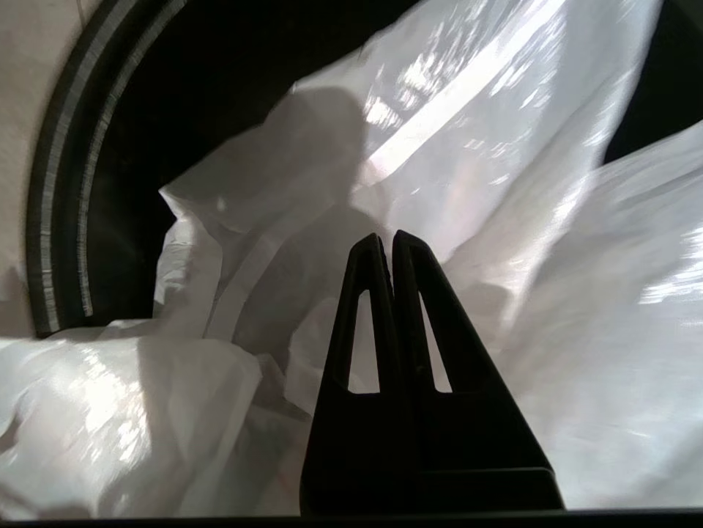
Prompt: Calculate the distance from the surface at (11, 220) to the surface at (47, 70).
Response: about 5.1 inches

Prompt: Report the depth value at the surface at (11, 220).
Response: about 15.7 inches

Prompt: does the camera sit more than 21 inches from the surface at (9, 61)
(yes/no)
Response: no

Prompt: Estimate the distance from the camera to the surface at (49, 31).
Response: about 14.9 inches

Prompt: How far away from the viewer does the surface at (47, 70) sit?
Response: about 15.1 inches

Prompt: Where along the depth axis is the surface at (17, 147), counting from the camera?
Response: about 15.4 inches

